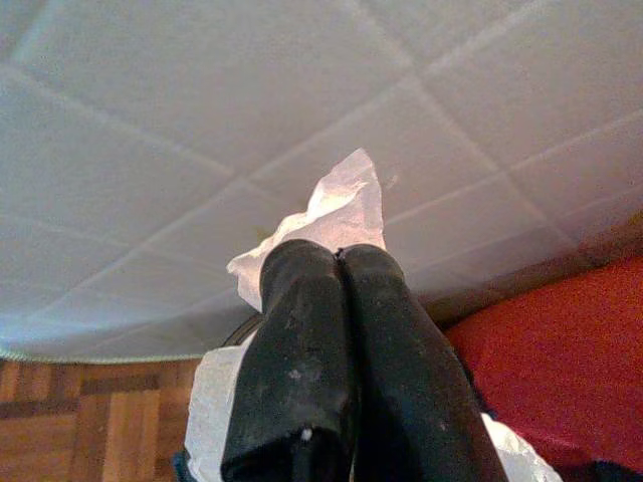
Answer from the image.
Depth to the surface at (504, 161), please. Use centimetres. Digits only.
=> 23.3
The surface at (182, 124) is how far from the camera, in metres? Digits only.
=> 0.172
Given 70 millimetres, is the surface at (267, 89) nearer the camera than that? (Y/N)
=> N.
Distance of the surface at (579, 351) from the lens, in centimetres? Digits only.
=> 31.5
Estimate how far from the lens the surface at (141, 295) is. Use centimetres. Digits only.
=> 38.0
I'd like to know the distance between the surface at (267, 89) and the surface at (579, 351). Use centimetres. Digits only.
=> 30.9
